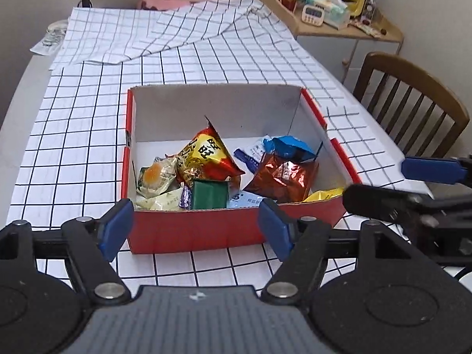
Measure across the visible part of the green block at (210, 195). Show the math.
Real size: about 5.2 cm
Edges: (191, 194), (229, 197)
Size in pixels = sqrt((229 - 191)^2 + (197 - 194)^2) = 38 px
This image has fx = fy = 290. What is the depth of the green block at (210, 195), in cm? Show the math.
Distance from the camera = focal length * real size / size in pixels = 290 * 5.2 / 38 = 39.7 cm
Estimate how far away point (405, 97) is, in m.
0.863
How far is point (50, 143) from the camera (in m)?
0.473
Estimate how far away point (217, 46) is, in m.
0.783
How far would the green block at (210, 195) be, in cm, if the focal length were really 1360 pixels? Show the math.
Distance from the camera = focal length * real size / size in pixels = 1360 * 5.2 / 38 = 186.1 cm
